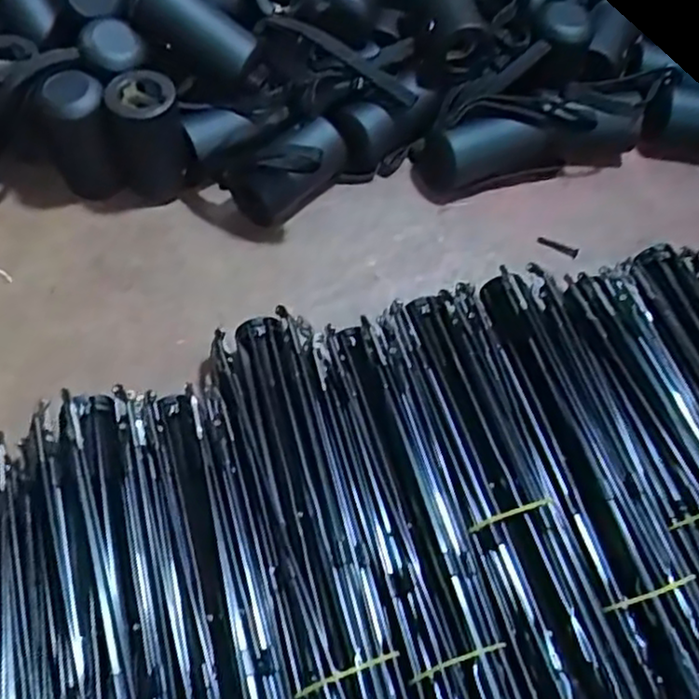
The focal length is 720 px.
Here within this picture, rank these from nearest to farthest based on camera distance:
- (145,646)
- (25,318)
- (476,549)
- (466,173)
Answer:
(145,646) < (476,549) < (25,318) < (466,173)

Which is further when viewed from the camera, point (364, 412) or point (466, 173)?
point (466, 173)

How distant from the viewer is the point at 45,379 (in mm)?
335

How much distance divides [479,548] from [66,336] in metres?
0.21

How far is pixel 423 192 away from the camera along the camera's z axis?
0.39 meters

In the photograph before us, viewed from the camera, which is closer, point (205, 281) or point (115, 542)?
point (115, 542)

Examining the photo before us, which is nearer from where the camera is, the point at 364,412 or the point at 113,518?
the point at 113,518

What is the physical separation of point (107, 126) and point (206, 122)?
0.05 metres

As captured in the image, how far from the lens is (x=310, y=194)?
39.1 centimetres

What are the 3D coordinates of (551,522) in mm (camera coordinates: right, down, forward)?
(78, 67, 280)

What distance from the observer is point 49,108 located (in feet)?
1.14

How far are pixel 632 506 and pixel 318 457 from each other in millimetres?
126

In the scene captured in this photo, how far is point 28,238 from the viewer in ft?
1.21

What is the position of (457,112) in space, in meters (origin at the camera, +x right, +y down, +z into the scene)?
(0.058, -0.128, 0.390)

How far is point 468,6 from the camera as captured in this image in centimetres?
41.1

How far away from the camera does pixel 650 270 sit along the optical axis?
1.173 ft

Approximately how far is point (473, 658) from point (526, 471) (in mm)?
77

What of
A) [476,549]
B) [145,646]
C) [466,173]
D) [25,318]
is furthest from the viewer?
[466,173]

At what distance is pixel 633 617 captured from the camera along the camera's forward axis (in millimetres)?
268

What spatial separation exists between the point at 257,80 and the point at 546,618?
289 mm

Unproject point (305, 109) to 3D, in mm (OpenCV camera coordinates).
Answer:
(-23, -127, 382)

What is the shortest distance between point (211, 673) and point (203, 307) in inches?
6.75

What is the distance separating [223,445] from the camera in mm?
296
